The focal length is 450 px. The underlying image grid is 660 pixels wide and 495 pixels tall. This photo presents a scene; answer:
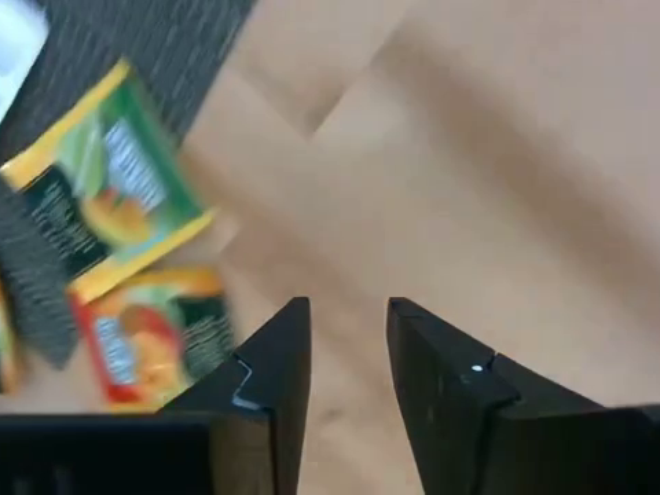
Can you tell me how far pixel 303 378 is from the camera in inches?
3.38

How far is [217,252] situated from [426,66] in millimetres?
96

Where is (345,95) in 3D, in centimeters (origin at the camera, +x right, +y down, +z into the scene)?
(0.5, -4.7, 14.0)

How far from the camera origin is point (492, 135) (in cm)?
13.2

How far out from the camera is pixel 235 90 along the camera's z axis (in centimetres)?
14.9

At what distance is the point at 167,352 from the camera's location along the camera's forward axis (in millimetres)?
185

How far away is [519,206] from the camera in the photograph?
0.443ft

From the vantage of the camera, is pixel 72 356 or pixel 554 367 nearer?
pixel 554 367

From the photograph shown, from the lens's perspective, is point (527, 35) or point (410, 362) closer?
point (410, 362)

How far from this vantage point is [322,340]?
6.55 inches

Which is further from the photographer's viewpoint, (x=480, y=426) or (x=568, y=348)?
(x=568, y=348)

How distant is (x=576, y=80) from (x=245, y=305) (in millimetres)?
129

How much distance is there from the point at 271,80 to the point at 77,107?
7.8 centimetres

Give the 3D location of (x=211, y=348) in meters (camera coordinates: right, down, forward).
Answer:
(-0.048, 0.041, 0.179)

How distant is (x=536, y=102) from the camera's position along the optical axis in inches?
4.97

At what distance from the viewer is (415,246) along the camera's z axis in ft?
0.483

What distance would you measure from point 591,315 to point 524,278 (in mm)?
22
